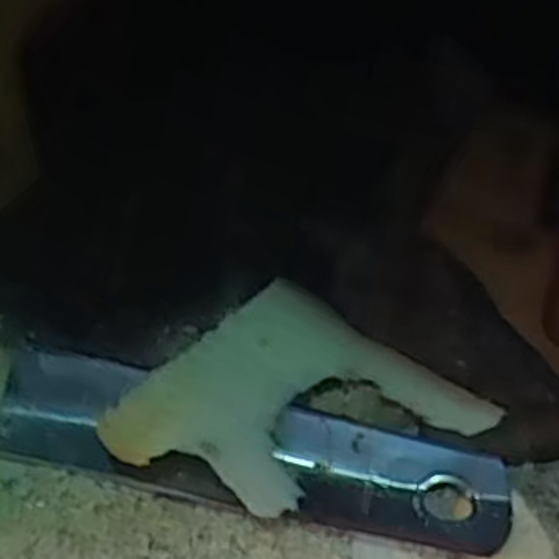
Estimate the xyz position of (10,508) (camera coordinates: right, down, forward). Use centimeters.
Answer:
(-15.6, 13.2, 52.4)

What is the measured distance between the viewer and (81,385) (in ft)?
1.82

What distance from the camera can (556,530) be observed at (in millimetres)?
535

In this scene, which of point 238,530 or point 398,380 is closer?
point 238,530

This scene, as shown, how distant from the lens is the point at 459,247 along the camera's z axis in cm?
64.1

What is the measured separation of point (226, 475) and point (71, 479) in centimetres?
9.6

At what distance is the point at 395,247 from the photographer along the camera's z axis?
0.65m

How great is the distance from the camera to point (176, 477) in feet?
1.74

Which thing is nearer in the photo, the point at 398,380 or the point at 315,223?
the point at 398,380

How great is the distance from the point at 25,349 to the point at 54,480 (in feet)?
0.28

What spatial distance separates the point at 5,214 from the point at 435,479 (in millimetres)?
337

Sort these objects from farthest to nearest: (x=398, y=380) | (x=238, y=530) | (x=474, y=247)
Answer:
(x=474, y=247)
(x=398, y=380)
(x=238, y=530)

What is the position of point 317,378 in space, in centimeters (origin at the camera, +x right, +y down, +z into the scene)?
(2.3, 6.2, 56.6)

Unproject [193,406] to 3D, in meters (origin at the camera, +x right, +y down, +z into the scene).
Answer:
(-0.050, 0.074, 0.529)

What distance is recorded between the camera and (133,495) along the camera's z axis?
1.739ft

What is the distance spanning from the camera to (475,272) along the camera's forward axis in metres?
0.63

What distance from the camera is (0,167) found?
2.062 feet

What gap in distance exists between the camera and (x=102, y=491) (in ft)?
1.73

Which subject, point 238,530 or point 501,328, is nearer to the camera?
point 238,530

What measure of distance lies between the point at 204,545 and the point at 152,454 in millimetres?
63

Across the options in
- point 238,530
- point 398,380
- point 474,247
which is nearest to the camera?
point 238,530

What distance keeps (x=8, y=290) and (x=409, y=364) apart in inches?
10.59

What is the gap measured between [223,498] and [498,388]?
0.19 meters
